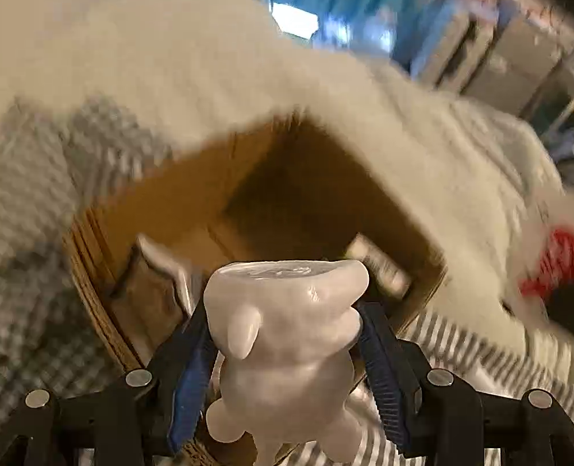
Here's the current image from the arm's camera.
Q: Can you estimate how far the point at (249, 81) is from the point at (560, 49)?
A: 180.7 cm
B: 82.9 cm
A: A
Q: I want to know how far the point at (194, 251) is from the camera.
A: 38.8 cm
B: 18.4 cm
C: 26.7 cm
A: A
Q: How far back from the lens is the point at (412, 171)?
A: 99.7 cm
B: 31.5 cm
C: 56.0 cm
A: C
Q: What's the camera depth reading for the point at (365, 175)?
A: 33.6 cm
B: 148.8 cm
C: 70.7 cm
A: A
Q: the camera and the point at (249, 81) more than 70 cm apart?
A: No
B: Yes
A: A
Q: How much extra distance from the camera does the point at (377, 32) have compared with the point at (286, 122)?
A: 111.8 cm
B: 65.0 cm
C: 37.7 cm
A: A
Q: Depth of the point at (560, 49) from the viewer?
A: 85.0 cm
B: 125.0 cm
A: B
